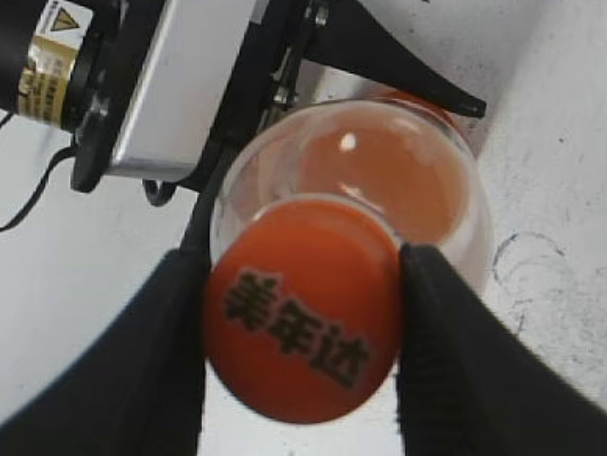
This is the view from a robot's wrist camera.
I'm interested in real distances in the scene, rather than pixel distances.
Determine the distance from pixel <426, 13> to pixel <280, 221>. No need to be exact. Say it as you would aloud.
twenty-three centimetres

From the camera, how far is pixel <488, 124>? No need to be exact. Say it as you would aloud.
thirty-three centimetres

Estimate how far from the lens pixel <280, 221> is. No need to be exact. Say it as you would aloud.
eleven centimetres

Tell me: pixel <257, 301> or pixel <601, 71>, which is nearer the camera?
pixel <257, 301>

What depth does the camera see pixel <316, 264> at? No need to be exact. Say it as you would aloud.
eleven centimetres

